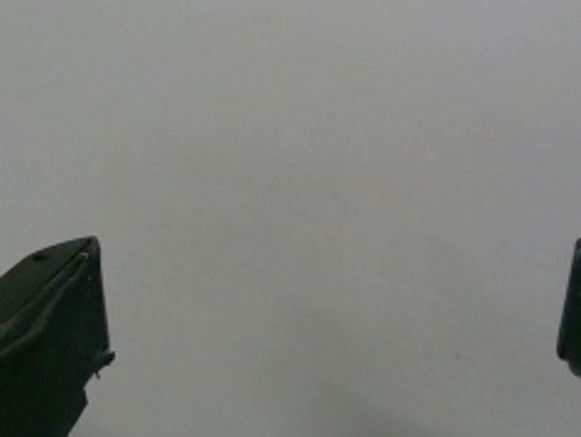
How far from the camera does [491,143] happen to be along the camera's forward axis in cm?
20.5

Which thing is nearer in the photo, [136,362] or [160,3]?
[136,362]

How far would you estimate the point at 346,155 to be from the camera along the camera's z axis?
198 mm

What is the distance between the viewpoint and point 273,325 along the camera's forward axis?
15.9 cm

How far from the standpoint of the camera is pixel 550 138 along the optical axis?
0.209 meters

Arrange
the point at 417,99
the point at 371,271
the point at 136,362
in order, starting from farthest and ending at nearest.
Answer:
1. the point at 417,99
2. the point at 371,271
3. the point at 136,362

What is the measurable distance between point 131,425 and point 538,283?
0.430 feet

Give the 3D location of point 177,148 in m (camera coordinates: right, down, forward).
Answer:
(-0.041, -0.025, 0.195)

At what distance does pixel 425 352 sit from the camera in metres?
0.157

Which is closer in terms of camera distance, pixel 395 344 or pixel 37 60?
pixel 395 344

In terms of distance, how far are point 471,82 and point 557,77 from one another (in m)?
0.039

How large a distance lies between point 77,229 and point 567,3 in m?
0.247

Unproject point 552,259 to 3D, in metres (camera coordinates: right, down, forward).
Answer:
(0.087, 0.014, 0.177)

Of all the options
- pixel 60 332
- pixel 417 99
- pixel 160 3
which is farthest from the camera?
pixel 160 3

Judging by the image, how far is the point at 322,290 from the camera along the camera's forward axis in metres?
0.166

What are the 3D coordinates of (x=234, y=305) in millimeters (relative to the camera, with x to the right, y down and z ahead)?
(-17, 27, 161)

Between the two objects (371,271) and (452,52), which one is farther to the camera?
(452,52)

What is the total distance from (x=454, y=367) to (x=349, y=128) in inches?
3.78

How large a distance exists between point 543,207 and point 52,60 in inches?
7.81

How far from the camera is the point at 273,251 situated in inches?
6.80

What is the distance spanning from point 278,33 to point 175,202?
0.324 feet

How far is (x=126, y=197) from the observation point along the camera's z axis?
18.1 centimetres

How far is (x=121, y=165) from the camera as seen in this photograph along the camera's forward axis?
0.619 ft
